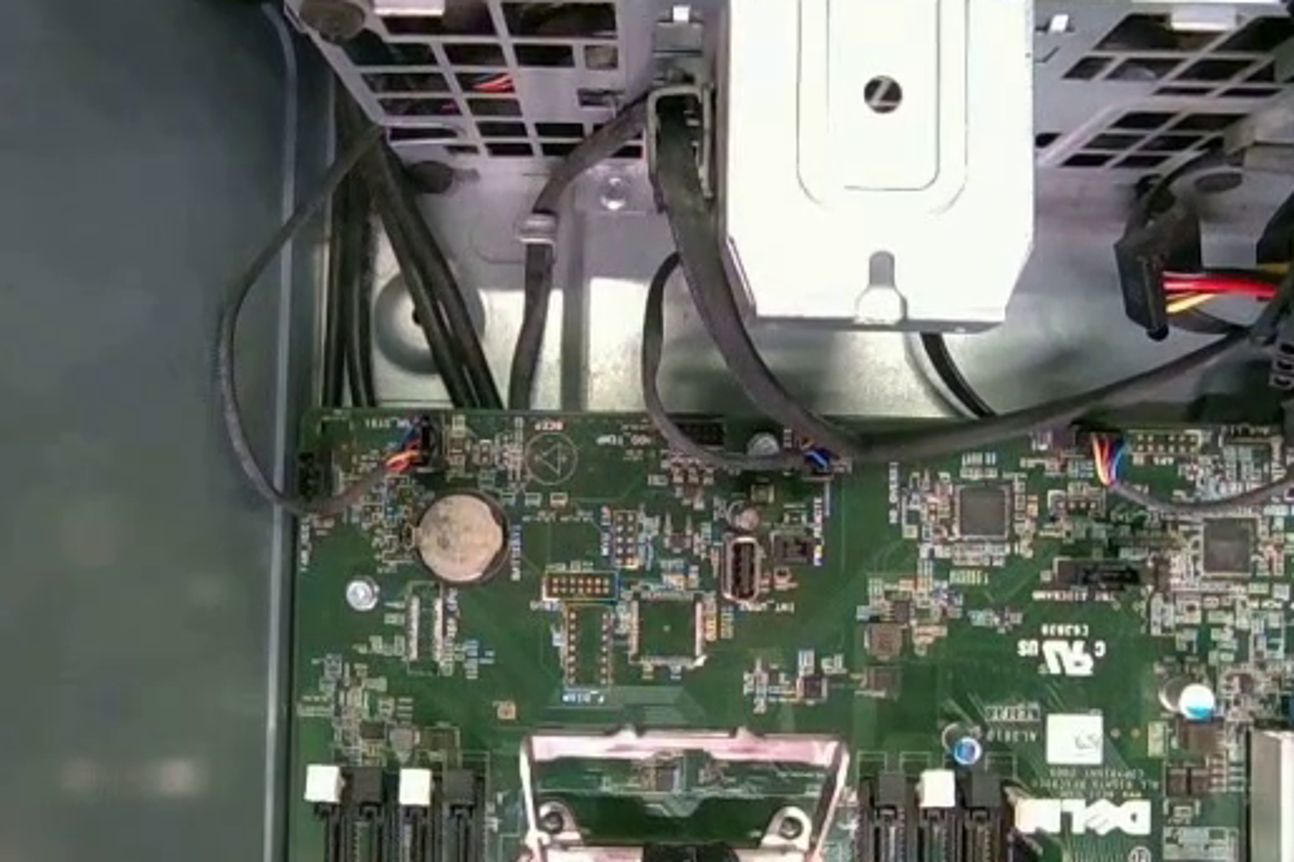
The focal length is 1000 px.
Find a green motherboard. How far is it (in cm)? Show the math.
Location: (581, 644)
Opposite edges: (295, 715), (1249, 740)
Apparent size = √((1249 - 295)² + (740 - 715)²) = 954 px
Real size ≈ 22.5 cm
Distance from the camera = focal length · real size / apparent size = 1000 · 22.5 / 954 = 23.6 cm
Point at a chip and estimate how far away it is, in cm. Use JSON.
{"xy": [983, 506], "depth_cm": 23.4}
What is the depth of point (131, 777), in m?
0.166
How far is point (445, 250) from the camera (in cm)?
25.4
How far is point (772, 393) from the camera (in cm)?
18.0
